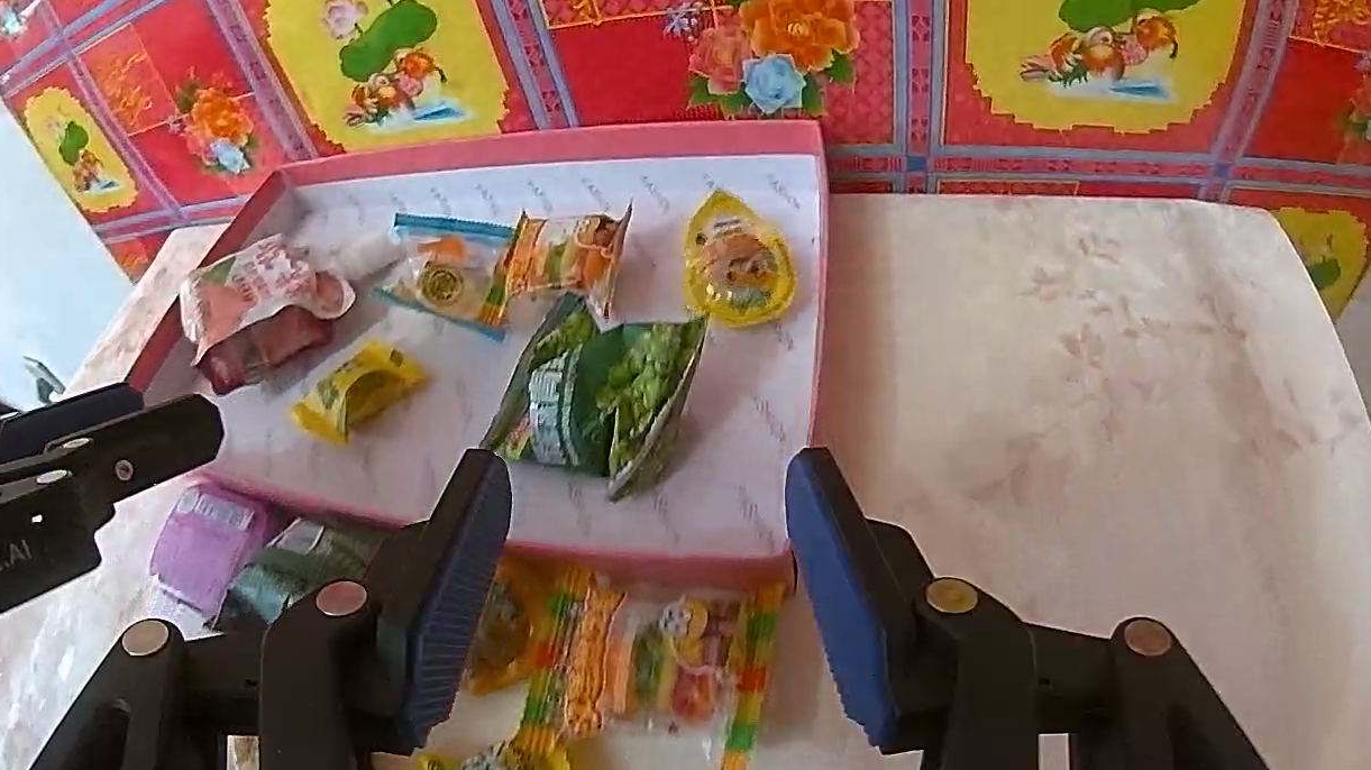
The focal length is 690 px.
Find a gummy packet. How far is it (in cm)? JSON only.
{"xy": [734, 255], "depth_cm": 23.3}
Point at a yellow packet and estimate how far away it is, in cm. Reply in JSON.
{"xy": [378, 372], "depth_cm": 23.5}
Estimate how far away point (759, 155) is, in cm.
27.1
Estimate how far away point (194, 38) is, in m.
0.276
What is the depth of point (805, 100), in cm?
25.5
